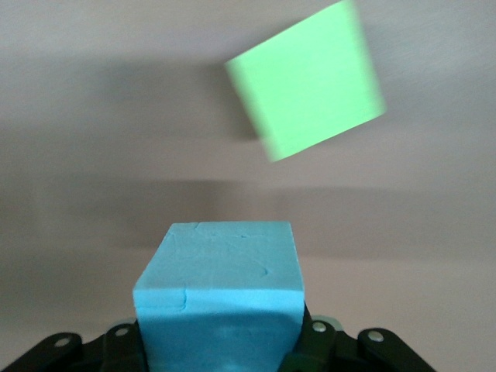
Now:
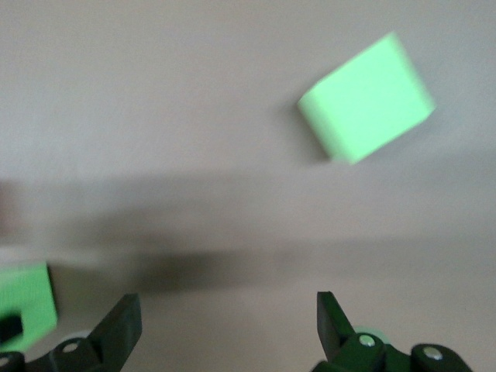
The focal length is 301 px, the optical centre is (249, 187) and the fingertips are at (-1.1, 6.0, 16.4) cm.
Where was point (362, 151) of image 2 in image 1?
[289, 150]
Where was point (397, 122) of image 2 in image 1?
[333, 119]
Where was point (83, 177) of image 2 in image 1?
out of view
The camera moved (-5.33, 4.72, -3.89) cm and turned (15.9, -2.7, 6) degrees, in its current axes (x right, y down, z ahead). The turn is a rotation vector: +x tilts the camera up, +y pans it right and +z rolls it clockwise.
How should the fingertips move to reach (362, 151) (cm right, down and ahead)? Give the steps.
Same point in image 1: (289, 150)
Lens distortion: small
Corrected for the turn = (289, 150) rotated by (-15.9, 2.7, -6) degrees = (304, 229)
Parallax in y = 229 - 151 = 78 px
Pixels from centre = 229 - 187 = 42 px
Depth = (focal length * move down - pixels from centre * move ahead) / parallax = (301 * 4.72 - 42 * (-3.89)) / 78 = (1420.72 - (-163.38)) / 78 = 1584.1 / 78 = 20.3 cm
Right of the camera = (x - centre x) * depth / focal length = (362 - 249) * 20.3 / 301 = 7.6 cm
Down from the camera = (y - centre y) * depth / focal length = (151 - 187) * 20.3 / 301 = -2.4 cm
Offset = (right, down, depth) - fingertips = (7.6, -2.4, 20.3) - (-1.1, 6.0, 16.4) = (8.7, -8.4, 3.9) cm
Between the fingers? no
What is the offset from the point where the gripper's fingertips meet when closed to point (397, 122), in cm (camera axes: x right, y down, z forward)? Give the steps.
Same point in image 1: (333, 119)
Lens distortion: small
Corrected for the turn = (333, 119) rotated by (-15.9, 2.7, -6) degrees = (343, 194)
Parallax in y = 194 - 122 = 72 px
Pixels from centre = 194 - 187 = 7 px
Depth = (focal length * move down - pixels from centre * move ahead) / parallax = (301 * 4.72 - 7 * (-3.89)) / 72 = (1420.72 - (-27.23)) / 72 = 1447.95 / 72 = 20.1 cm
Right of the camera = (x - centre x) * depth / focal length = (397 - 249) * 20.1 / 301 = 9.9 cm
Down from the camera = (y - centre y) * depth / focal length = (122 - 187) * 20.1 / 301 = -4.3 cm
Offset = (right, down, depth) - fingertips = (9.9, -4.3, 20.1) - (-1.1, 6.0, 16.4) = (11.0, -10.3, 3.7) cm
Between the fingers? no
